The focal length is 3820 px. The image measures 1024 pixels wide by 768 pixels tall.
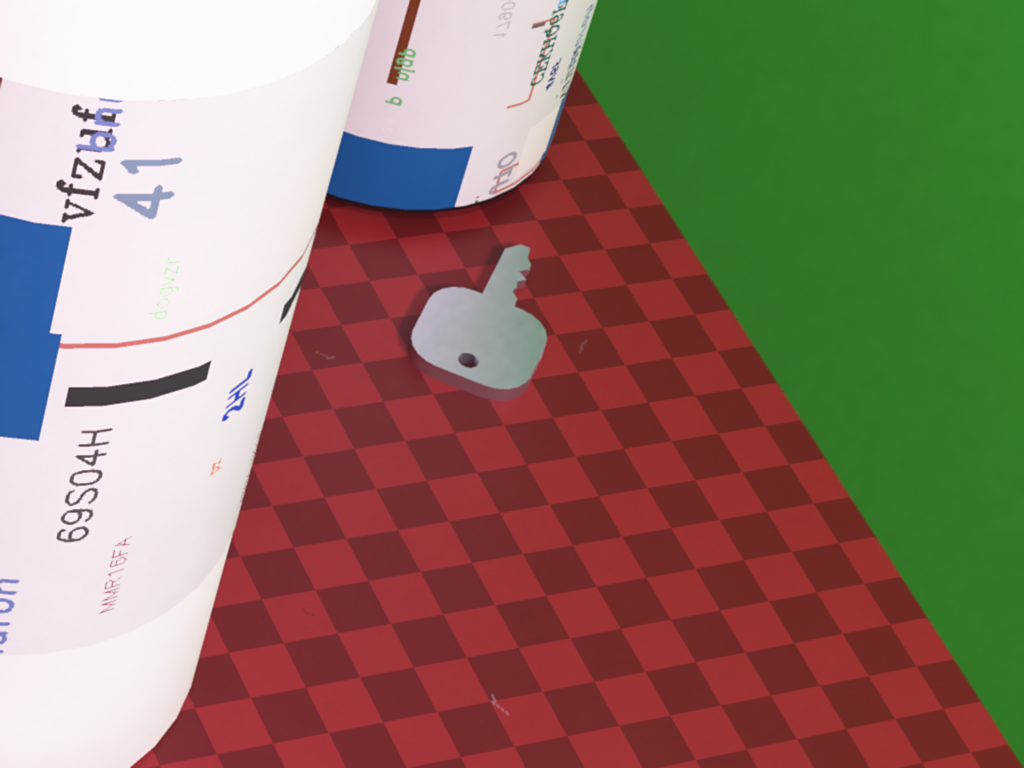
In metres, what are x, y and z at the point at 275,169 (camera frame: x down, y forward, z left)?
(-0.031, 0.545, 0.034)

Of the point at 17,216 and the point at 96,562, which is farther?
the point at 96,562

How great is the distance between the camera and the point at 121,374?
0.558 m

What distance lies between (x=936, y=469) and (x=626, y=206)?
0.220 meters

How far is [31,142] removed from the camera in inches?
20.60

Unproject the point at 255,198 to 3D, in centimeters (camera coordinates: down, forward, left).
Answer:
(-2.6, 54.6, 3.7)

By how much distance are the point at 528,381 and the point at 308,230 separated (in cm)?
16.0

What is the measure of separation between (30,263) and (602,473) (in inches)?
7.90

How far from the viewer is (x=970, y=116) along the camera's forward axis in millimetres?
935

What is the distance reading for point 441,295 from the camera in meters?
0.737

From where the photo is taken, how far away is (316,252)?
0.742 meters

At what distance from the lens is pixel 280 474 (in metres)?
0.697

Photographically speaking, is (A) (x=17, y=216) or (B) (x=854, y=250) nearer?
(A) (x=17, y=216)

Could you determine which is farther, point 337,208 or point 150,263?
point 337,208

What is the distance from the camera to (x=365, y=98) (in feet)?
2.397

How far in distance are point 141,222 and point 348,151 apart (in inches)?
8.11

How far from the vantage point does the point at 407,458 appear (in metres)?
0.708
